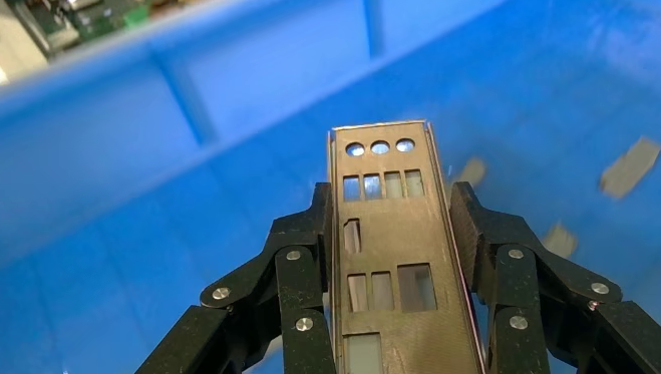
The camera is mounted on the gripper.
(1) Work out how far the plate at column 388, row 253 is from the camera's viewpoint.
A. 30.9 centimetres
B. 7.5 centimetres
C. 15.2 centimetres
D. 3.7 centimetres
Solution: C
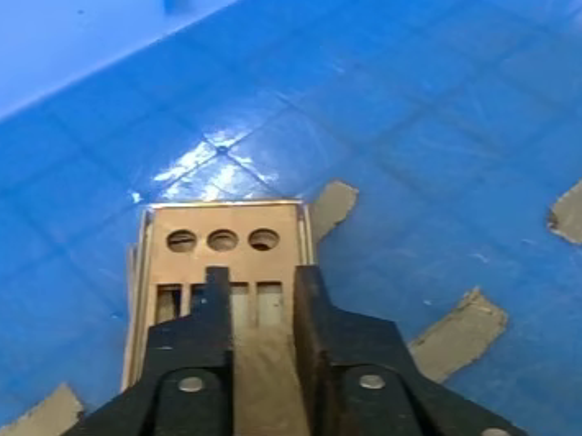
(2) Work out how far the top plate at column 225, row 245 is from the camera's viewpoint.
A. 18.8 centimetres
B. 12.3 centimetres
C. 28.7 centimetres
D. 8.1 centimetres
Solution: A
